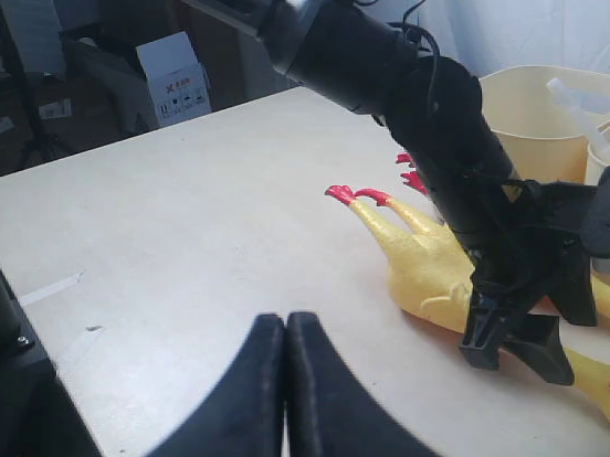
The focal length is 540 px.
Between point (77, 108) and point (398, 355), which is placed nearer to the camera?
point (398, 355)

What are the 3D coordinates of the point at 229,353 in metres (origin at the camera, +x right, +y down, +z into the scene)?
(-0.071, 0.118, 0.516)

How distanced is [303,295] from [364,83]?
295 mm

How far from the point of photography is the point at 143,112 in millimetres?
1835

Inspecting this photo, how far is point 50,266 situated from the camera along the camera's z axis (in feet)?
2.165

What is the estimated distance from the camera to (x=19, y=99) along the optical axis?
179.2 centimetres

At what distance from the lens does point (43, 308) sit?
1.942 ft

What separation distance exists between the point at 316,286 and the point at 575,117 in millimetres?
305

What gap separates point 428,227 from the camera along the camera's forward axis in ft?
1.828

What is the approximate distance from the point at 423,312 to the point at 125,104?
1.690 metres

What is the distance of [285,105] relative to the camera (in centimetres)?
110.7

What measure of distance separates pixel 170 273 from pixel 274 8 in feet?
1.232

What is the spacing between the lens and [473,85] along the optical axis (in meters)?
0.341

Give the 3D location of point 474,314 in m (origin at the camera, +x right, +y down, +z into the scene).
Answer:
(0.118, 0.059, 0.389)

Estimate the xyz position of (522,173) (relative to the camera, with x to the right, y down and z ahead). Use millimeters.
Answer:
(223, -57, 570)

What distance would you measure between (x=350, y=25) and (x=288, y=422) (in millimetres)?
281

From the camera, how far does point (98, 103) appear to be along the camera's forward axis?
1974 mm

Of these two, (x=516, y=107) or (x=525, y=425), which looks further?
(x=516, y=107)

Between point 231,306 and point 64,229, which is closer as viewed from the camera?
point 231,306

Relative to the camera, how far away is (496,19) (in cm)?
98.4

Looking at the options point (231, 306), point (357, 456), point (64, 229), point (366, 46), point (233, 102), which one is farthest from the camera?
point (233, 102)

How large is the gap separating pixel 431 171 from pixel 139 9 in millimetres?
1889

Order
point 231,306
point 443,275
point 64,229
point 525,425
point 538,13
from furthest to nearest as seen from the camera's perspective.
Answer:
point 538,13
point 64,229
point 231,306
point 443,275
point 525,425
